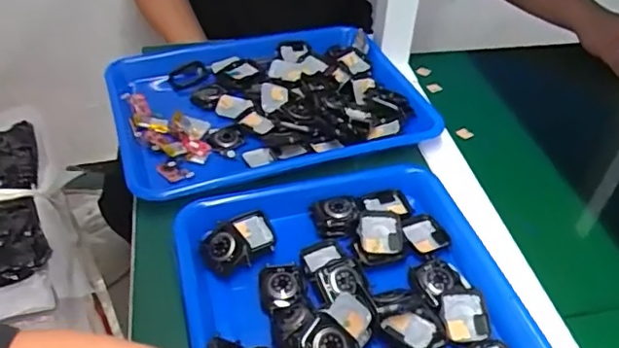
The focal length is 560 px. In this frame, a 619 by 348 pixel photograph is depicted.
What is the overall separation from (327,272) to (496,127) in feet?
1.695

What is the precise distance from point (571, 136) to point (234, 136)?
570 millimetres

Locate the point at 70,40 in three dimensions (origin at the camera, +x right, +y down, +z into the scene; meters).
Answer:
(-0.561, -0.314, 1.307)

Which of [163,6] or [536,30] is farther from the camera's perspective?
[536,30]

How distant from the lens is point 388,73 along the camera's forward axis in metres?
0.678

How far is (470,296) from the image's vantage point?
1.456 ft

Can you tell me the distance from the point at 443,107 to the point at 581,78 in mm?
202

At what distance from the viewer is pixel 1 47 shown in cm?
137.7

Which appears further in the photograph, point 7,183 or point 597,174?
point 597,174

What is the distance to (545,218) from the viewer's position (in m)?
0.896

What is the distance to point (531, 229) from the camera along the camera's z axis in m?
0.904

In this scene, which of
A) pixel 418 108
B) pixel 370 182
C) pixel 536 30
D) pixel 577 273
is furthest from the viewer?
pixel 536 30

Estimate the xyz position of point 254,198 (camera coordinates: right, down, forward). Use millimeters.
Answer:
(-50, 23, 511)

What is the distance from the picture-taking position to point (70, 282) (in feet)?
1.951

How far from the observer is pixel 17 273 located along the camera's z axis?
57.2 cm

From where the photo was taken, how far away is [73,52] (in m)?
1.325

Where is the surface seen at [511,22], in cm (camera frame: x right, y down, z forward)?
(50.4, -37.8, 139.0)

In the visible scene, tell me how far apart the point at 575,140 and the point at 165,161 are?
65.2 cm

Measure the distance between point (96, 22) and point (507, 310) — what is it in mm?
1103

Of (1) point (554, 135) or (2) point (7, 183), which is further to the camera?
(1) point (554, 135)

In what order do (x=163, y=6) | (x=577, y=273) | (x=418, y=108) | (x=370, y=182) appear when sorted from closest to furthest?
(x=370, y=182), (x=418, y=108), (x=577, y=273), (x=163, y=6)

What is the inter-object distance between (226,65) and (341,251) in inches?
11.96

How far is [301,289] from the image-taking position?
1.480 feet
